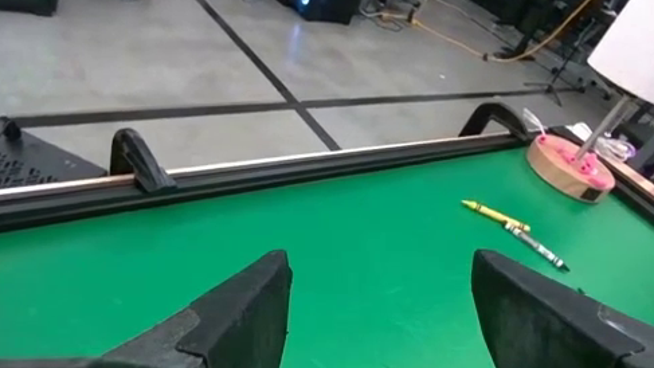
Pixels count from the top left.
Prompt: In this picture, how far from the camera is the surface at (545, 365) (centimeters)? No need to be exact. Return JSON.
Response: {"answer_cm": 7}

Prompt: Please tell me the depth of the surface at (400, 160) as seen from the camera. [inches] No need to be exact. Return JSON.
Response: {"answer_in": 19}

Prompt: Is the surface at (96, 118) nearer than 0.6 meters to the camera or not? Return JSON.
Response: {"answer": false}

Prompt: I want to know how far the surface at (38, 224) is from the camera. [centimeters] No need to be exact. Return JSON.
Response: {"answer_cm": 28}

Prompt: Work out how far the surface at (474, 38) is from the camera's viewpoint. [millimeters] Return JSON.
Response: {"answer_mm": 2703}

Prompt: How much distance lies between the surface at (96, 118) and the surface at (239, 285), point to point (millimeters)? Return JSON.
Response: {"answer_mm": 1249}

